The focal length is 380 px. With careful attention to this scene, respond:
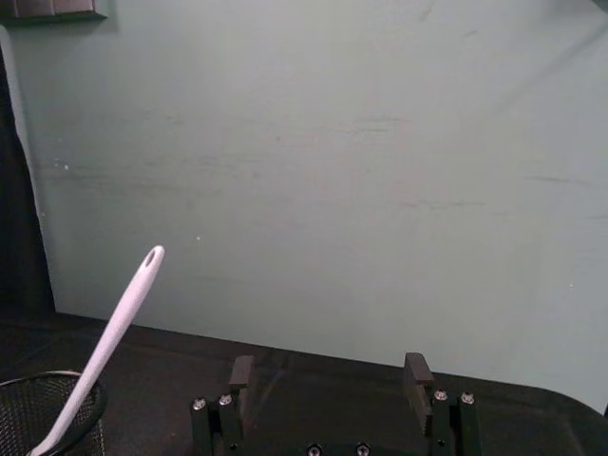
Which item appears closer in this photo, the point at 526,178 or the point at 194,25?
the point at 526,178

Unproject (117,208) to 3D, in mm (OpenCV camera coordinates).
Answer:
(-409, -45, 818)

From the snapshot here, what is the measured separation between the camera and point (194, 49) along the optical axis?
0.696 m

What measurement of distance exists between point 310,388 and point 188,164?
20.72 inches

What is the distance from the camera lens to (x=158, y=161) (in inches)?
30.25

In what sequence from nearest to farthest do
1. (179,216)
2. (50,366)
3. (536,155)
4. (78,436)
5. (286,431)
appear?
1. (78,436)
2. (286,431)
3. (50,366)
4. (536,155)
5. (179,216)

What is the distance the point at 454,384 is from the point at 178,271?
0.610 metres

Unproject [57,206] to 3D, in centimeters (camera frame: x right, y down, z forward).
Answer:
(-56.8, -5.2, 85.7)

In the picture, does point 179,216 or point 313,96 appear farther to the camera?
point 179,216

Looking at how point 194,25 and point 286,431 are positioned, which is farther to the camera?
point 194,25

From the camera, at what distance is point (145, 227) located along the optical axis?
812mm

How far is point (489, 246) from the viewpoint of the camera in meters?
0.659

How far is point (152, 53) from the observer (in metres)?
0.717

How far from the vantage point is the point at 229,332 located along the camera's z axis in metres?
0.825

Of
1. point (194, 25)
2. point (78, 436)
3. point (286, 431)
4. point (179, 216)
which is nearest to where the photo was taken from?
point (78, 436)

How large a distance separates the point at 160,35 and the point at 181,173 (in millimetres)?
262

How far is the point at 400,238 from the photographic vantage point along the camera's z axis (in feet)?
2.272

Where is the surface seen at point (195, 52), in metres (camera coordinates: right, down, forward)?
(-0.203, -0.330, 0.696)

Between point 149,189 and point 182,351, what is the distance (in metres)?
0.454

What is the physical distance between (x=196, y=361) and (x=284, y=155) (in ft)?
1.351

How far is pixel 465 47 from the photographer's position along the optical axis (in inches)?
23.39

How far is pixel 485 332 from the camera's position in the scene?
69.7cm

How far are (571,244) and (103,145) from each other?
91.8cm
